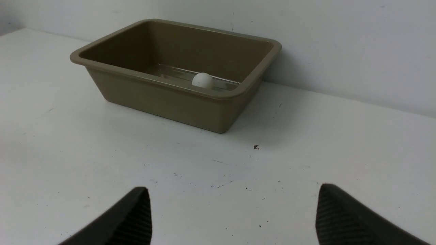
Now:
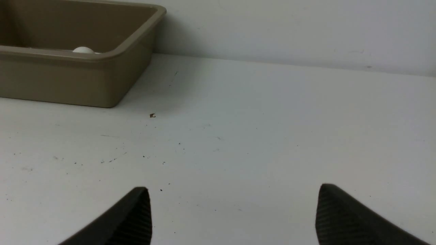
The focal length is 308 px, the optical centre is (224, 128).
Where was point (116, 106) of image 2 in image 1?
[226, 132]
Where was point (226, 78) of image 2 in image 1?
[330, 117]
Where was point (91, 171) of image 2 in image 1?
[202, 194]
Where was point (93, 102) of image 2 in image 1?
[208, 127]
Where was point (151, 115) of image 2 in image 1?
[255, 147]
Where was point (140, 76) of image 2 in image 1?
[248, 104]
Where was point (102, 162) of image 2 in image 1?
[211, 186]
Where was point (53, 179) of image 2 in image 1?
[173, 195]
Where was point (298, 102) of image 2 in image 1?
[406, 156]
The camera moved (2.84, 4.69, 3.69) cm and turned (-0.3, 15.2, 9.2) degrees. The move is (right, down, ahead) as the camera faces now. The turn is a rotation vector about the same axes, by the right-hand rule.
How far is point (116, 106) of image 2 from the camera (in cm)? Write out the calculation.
Same point in image 1: (226, 132)
Lens distortion: small
Corrected for the turn = (226, 132) rotated by (0.3, -15.2, -9.2) degrees = (143, 137)
Disparity in y = 137 - 106 = 31 px
Pixels from centre = 137 - 128 = 9 px
Depth = (focal length · move down - pixels from centre · move ahead) / disparity = (308 · 4.69 - 9 · 3.69) / 31 = (1444.52 - 33.21) / 31 = 1411.31 / 31 = 45.5 cm
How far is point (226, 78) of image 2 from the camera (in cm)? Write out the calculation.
Same point in image 1: (330, 117)
Lens distortion: small
Corrected for the turn = (330, 117) rotated by (0.3, -15.2, -9.2) degrees = (242, 106)
Disparity in y = 106 - 78 = 28 px
Pixels from centre = 106 - 128 = -22 px
Depth = (focal length · move down - pixels from centre · move ahead) / disparity = (308 · 4.69 - (-22) · 3.69) / 28 = (1444.52 - (-81.18)) / 28 = 1525.7 / 28 = 54.5 cm
